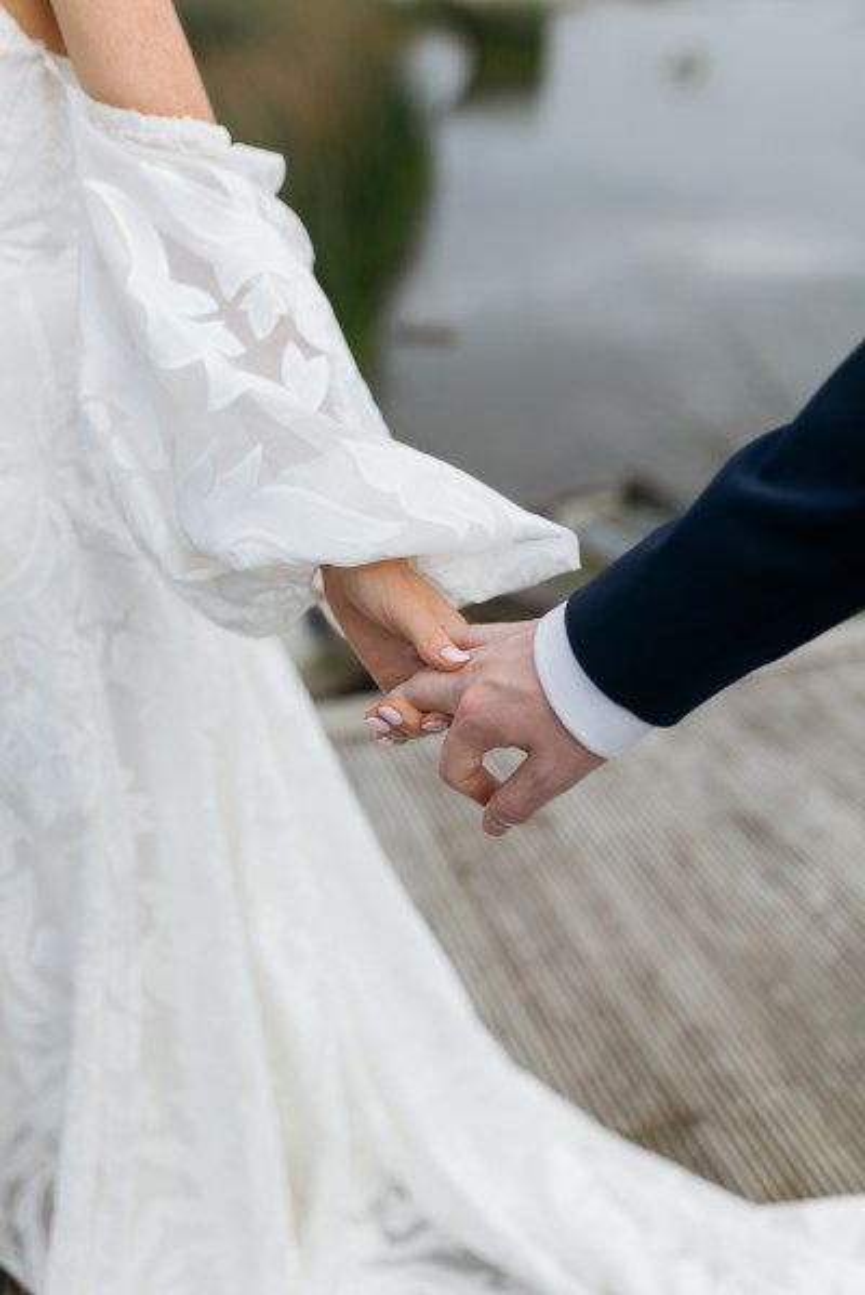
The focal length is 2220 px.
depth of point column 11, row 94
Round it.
Around 1.4 m
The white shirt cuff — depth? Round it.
Around 1.3 m
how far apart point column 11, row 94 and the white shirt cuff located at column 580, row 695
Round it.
Around 0.5 m
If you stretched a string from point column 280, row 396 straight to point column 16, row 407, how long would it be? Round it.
Around 0.2 m
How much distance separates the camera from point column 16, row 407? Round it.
Around 1.4 m
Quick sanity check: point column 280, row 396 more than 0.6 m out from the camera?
Yes
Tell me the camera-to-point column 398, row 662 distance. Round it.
Around 1.4 m
